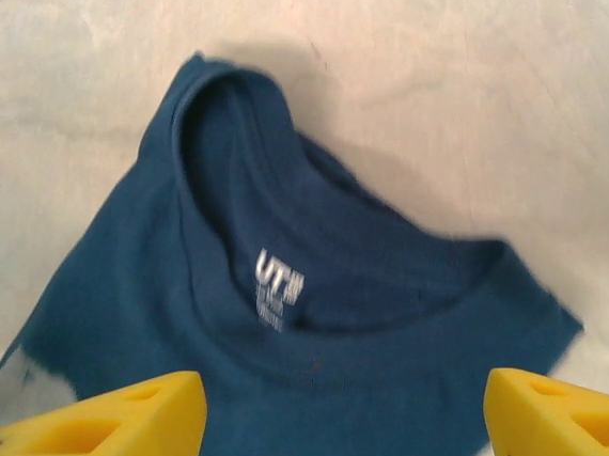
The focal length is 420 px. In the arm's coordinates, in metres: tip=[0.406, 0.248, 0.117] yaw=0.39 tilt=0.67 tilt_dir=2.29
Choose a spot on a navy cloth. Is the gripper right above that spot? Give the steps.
Navy cloth: pixel (345, 333)
Spot straight below the gripper: (396, 351)
Error right in the image ≈ -0.021 m
Error up in the image ≈ 0.007 m
Image right, in the arm's axes = (cos(yaw), sin(yaw)) = (cos(0.39), sin(0.39)) = (0.925, 0.380)
Image up, in the arm's axes = (-sin(yaw), cos(yaw)) = (-0.380, 0.925)
Move = error right · image right + error up · image up = -0.021 · (0.925, 0.380) + 0.007 · (-0.380, 0.925) = (-0.022, -0.002) m
Goal = tip + move = (0.406, 0.248) + (-0.022, -0.002) = (0.384, 0.246) m
Length of the move = √((-0.022)² + (-0.002)²) = 0.022 m
Lined up (within 0.02 m)? 0.022 ≥ 0.02, so no
